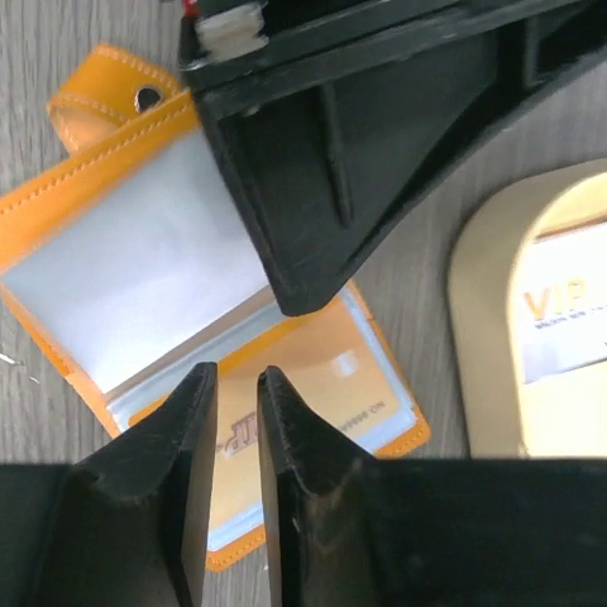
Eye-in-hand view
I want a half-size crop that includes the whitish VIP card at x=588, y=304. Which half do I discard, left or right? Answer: Left
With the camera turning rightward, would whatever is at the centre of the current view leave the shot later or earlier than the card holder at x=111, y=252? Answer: Later
